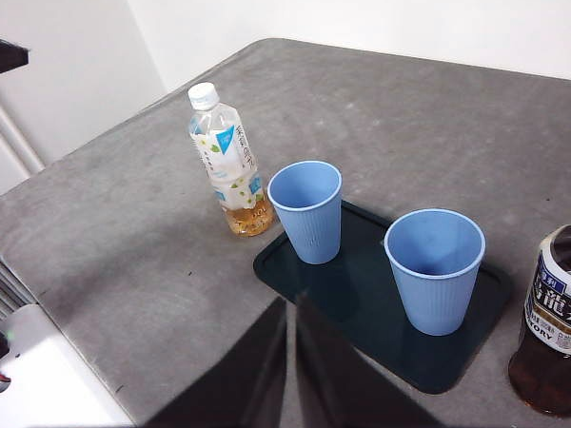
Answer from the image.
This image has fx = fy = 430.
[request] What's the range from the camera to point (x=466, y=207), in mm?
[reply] Around 538 millimetres.
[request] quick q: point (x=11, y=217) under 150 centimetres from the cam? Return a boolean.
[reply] true
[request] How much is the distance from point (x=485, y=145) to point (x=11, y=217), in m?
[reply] My estimate is 0.771 metres.
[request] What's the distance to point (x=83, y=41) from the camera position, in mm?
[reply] Close to 1375 millimetres.
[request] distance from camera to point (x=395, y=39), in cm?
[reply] Its depth is about 84.9 centimetres.
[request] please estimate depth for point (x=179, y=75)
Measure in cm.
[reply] Close to 148.5 centimetres.
